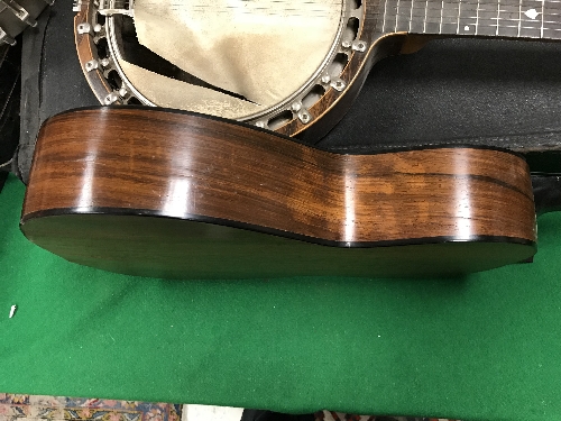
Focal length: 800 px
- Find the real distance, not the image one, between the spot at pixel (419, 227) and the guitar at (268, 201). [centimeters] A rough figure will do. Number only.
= 14
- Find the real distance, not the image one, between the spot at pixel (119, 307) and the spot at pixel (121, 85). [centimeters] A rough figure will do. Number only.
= 29
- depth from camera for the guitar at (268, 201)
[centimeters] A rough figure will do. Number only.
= 69
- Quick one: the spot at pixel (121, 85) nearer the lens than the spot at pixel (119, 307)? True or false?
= True.
